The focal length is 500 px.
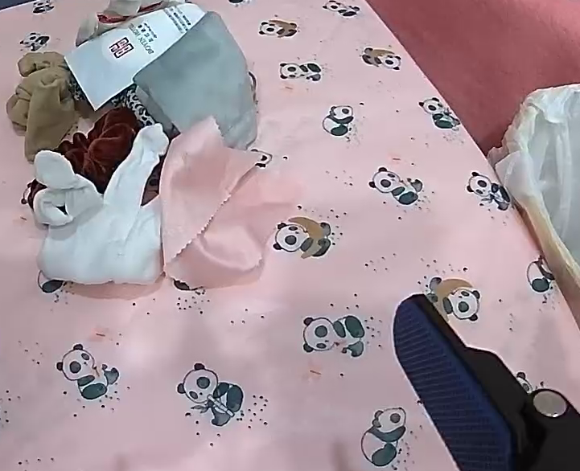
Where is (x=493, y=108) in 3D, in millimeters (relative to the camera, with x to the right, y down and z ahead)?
(238, -134, 523)

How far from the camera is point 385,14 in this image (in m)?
0.57

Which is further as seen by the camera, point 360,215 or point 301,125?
point 301,125

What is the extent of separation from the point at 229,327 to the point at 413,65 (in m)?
0.27

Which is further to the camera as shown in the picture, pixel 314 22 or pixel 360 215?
pixel 314 22

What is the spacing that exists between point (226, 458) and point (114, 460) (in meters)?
0.06

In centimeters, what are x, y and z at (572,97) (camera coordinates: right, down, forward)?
(25.3, -10.7, 37.3)

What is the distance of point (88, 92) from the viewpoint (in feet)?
1.04

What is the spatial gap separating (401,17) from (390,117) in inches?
10.57

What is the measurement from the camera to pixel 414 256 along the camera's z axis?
0.30 metres

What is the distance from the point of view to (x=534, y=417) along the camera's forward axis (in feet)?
0.25

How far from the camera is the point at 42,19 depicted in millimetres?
436

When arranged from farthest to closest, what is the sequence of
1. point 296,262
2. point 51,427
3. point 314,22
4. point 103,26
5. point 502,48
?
point 502,48
point 314,22
point 103,26
point 296,262
point 51,427

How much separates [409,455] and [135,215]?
201 mm

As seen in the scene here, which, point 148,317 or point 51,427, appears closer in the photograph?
point 51,427

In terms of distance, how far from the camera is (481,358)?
0.10 m

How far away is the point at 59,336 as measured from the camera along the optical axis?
0.26m

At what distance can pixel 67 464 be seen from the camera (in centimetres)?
22.0

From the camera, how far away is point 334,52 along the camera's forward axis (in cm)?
40.8

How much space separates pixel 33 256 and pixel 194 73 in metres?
0.16

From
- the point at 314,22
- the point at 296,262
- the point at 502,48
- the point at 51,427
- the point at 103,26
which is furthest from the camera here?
the point at 502,48

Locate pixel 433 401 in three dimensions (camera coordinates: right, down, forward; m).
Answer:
(0.033, 0.037, 0.103)

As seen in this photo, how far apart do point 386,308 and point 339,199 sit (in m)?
0.08
